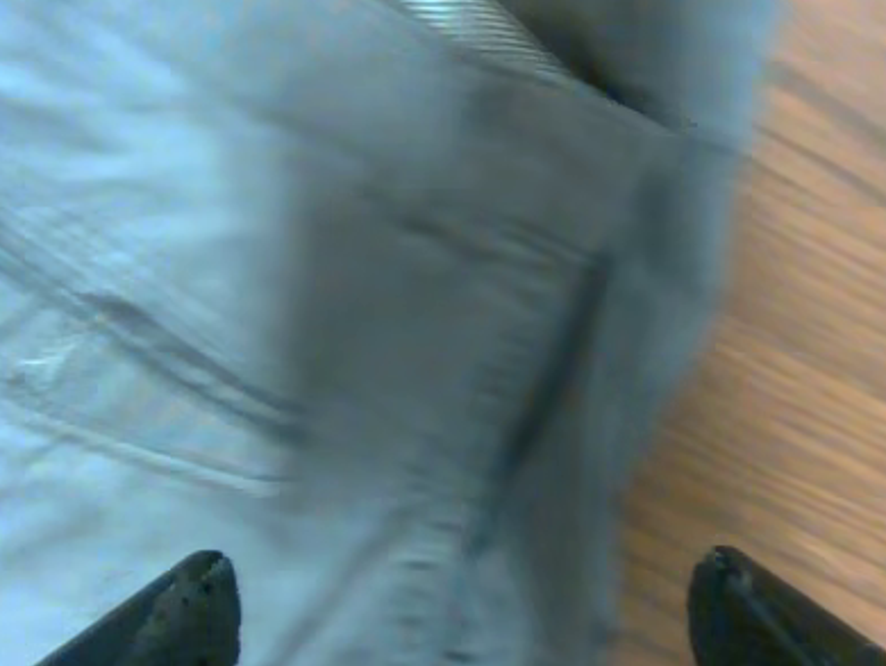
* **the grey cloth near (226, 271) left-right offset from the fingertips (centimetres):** left 5.8
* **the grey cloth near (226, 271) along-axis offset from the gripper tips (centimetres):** 9.9
